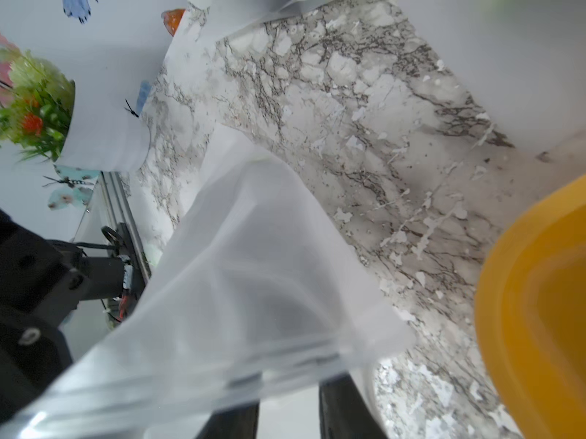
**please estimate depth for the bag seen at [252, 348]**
3 inches

